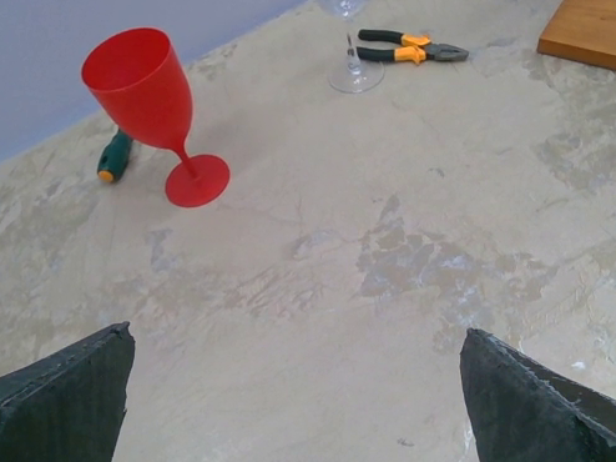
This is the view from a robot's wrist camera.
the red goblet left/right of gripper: left
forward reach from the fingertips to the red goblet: 31.5 centimetres
